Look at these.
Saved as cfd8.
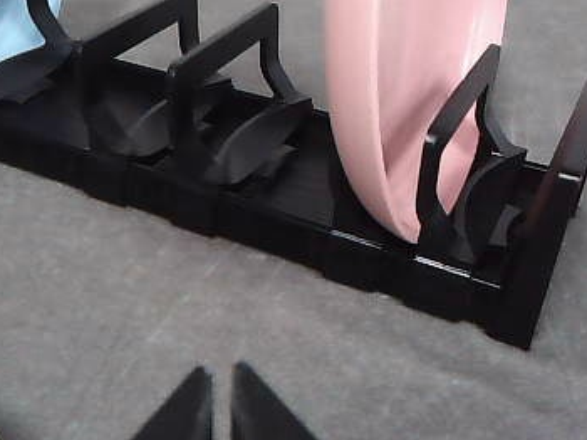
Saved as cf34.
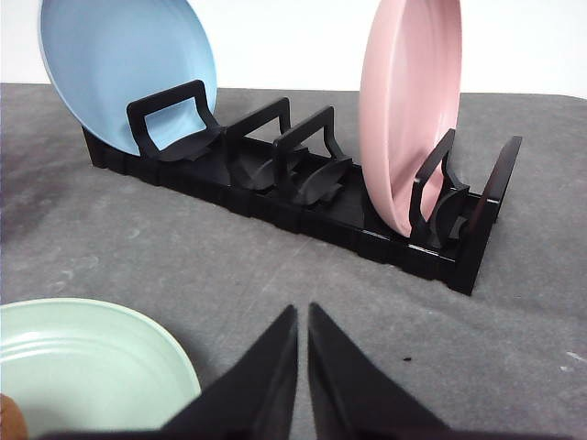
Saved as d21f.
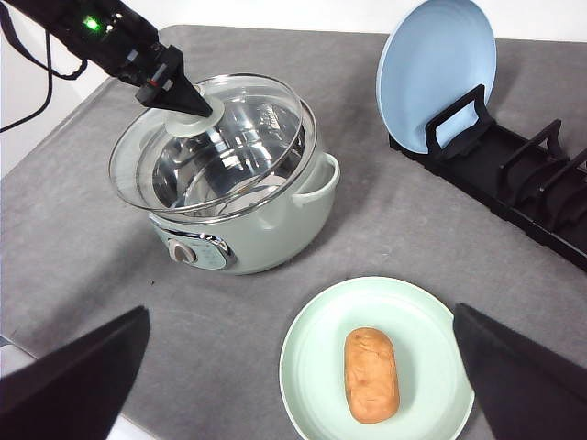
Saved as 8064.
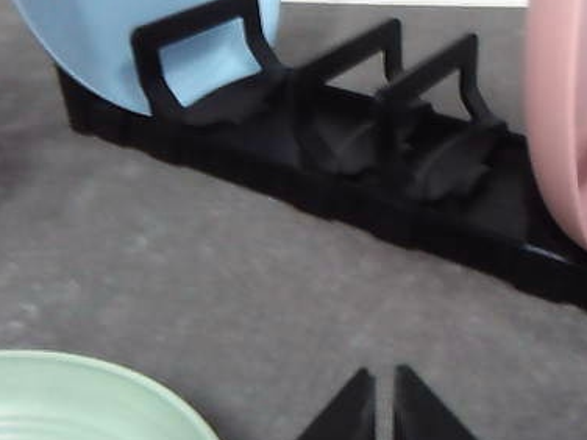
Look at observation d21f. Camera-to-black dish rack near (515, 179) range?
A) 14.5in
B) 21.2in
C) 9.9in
B) 21.2in
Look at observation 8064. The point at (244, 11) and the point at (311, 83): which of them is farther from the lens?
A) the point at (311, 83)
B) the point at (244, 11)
B) the point at (244, 11)
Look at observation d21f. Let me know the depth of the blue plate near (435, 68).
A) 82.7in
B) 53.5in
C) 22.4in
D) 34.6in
C) 22.4in
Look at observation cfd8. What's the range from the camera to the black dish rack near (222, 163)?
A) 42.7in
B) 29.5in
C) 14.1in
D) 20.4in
C) 14.1in
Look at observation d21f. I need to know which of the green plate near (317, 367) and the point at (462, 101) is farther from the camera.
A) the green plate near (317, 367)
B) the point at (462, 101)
B) the point at (462, 101)
